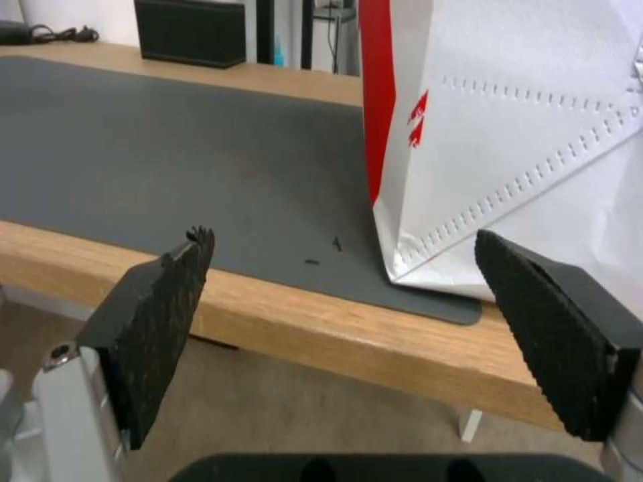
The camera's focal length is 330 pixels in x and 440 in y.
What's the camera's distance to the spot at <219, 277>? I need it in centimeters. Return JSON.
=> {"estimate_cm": 25.5}
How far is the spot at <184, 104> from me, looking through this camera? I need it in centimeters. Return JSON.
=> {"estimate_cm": 51.1}
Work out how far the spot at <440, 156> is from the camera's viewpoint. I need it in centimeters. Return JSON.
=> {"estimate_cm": 21.2}
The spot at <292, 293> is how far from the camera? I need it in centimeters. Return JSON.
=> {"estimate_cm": 24.9}
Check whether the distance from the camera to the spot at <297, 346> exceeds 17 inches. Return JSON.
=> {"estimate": false}
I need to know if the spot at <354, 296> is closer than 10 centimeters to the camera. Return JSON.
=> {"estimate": false}
